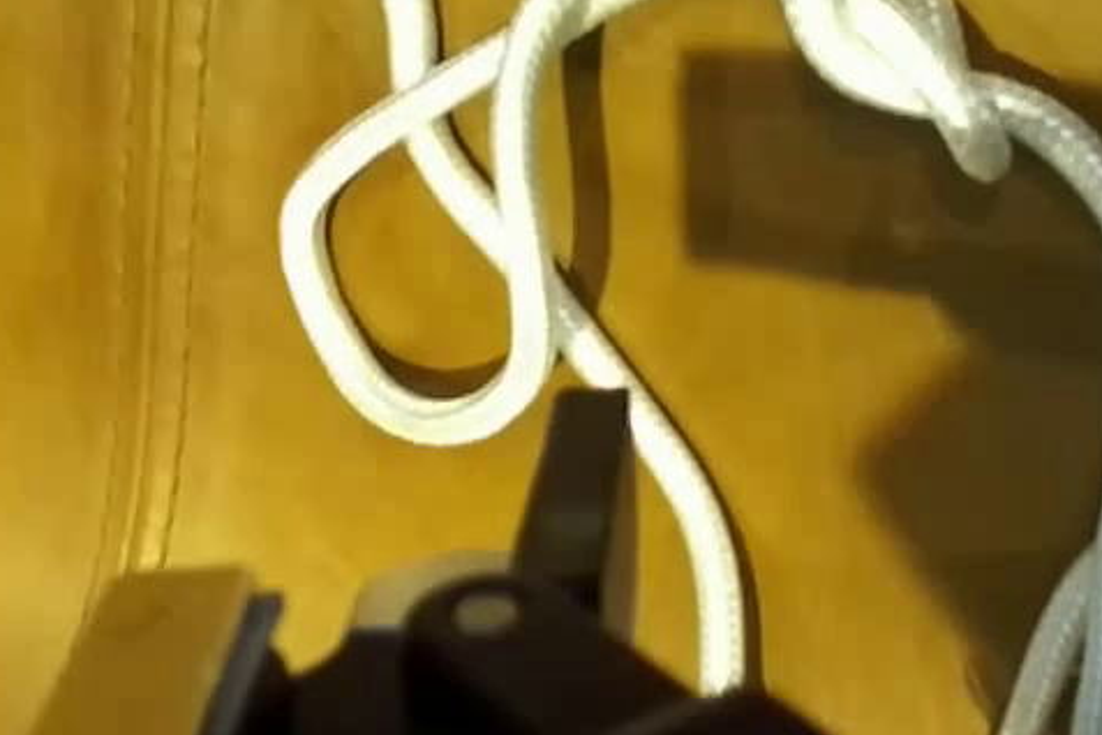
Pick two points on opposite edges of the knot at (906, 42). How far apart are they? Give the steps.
True span ≈ 1.9 cm
Opposite edges: (822, 76), (957, 22)
Span in the image = √((957 - 822)² + (76 - 22)²) = 145 px
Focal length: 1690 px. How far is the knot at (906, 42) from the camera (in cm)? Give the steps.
Depth = focal length × true span / span in the image = 1690 × 1.9 / 145 = 22.1 cm
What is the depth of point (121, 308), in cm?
27.0
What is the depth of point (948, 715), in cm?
26.4
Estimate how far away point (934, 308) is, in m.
0.241
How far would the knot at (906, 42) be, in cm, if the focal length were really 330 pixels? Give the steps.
Depth = focal length × true span / span in the image = 330 × 1.9 / 145 = 4.3 cm
